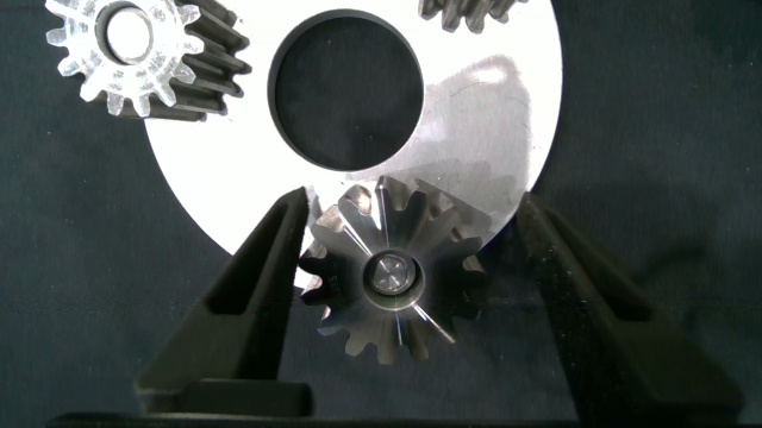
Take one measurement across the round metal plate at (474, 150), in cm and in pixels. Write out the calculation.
True size ≈ 13.5 cm
Edge pixels: (147, 126), (555, 126)
Size in pixels = 555 - 147 = 408 px
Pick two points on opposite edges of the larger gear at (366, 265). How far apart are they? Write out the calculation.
True size ≈ 4.6 cm
Edge pixels: (308, 250), (467, 293)
Size in pixels = √((467 - 308)² + (293 - 250)²) = 165 px
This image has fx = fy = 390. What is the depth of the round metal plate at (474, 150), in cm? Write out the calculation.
Depth = focal length · true size / size in pixels = 390 · 13.5 / 408 = 12.9 cm
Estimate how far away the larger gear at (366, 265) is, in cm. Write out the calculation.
Depth = focal length · true size / size in pixels = 390 · 4.6 / 165 = 10.9 cm
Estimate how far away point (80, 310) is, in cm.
15.2
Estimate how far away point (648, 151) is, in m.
0.132
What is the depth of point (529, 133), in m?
0.125
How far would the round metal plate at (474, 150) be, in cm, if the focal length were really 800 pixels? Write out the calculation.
Depth = focal length · true size / size in pixels = 800 · 13.5 / 408 = 26.5 cm
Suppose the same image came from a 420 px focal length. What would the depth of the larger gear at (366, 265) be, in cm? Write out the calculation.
Depth = focal length · true size / size in pixels = 420 · 4.6 / 165 = 11.7 cm
